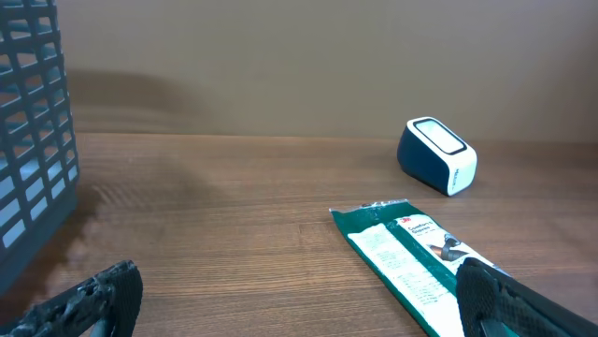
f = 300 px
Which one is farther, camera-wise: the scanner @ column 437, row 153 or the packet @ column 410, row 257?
scanner
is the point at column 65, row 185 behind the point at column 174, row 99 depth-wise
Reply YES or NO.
NO
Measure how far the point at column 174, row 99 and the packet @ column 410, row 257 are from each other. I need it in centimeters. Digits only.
49.4
